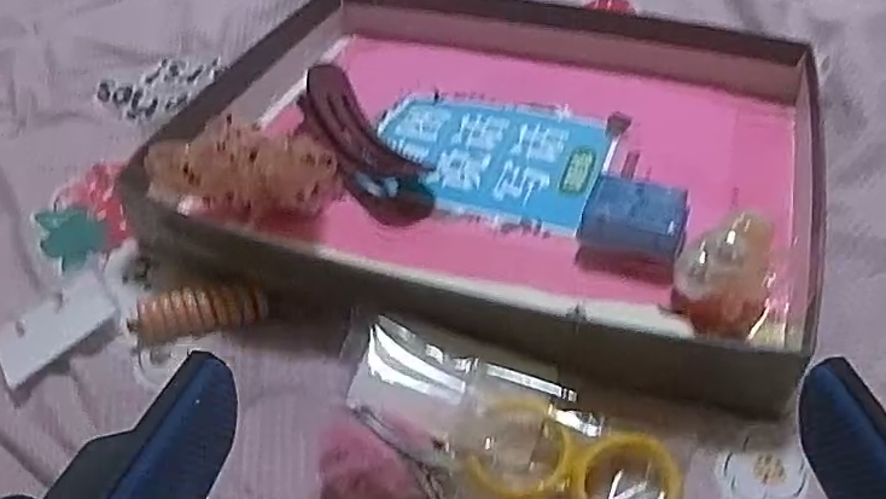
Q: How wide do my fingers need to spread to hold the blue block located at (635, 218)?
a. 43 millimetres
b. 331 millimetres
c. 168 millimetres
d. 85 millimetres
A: a
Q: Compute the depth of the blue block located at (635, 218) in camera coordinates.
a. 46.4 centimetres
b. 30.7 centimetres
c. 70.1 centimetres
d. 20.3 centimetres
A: b
